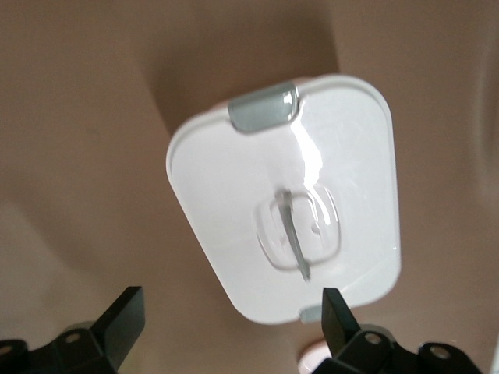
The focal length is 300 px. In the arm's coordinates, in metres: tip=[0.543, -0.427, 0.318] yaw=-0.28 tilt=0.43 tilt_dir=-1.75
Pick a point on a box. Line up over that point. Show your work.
Box: pixel (288, 195)
Where the gripper would land: (233, 169)
Error right in the image ~ 0.059 m
Error up in the image ~ -0.036 m
Image right, in the arm's axes = (cos(yaw), sin(yaw)) = (cos(-0.28), sin(-0.28)) = (0.961, -0.276)
Image up, in the arm's axes = (-sin(yaw), cos(yaw)) = (0.276, 0.961)
Move = error right * image right + error up * image up = 0.059 * (0.961, -0.276) + (-0.036) * (0.276, 0.961) = (0.047, -0.051) m
Goal = tip + move = (0.543, -0.427) + (0.047, -0.051) = (0.590, -0.478) m
Length of the move = sqrt(0.047**2 + (-0.051)**2) = 0.069 m
Already lined up (within 0.02 m)? 0.069 >= 0.02, so no
